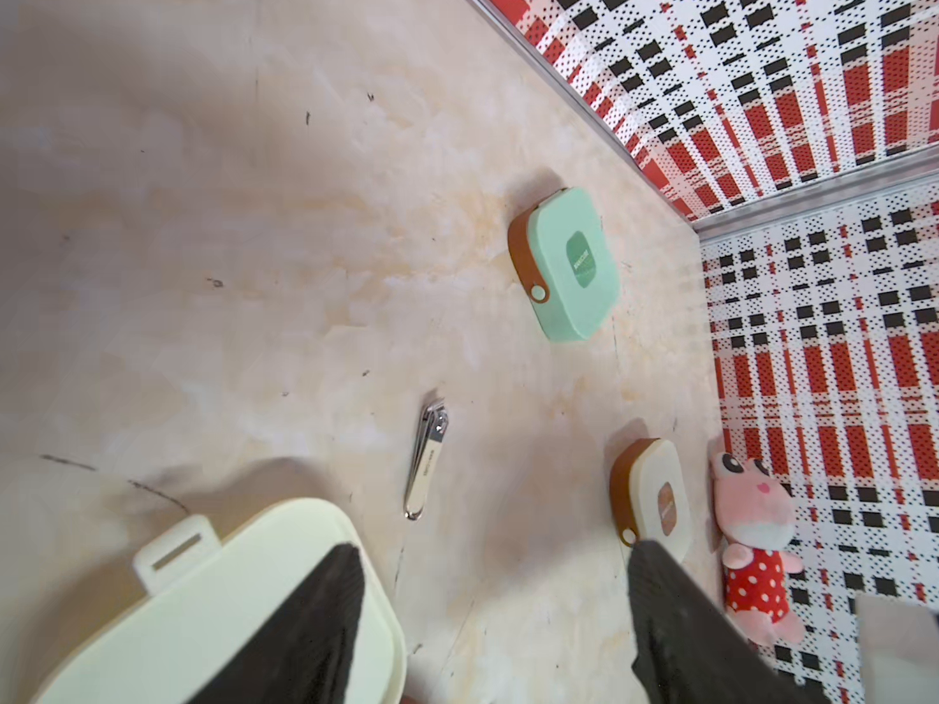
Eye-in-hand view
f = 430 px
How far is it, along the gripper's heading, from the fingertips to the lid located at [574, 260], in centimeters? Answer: About 26.9 centimeters along the axis.
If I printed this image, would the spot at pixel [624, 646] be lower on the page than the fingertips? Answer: Yes.
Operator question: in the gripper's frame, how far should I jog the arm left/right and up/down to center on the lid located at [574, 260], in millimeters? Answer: Move 66 millimeters to the right and 28 millimeters down.
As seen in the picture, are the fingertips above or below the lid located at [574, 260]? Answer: In the picture, the fingertips are below the lid located at [574, 260].
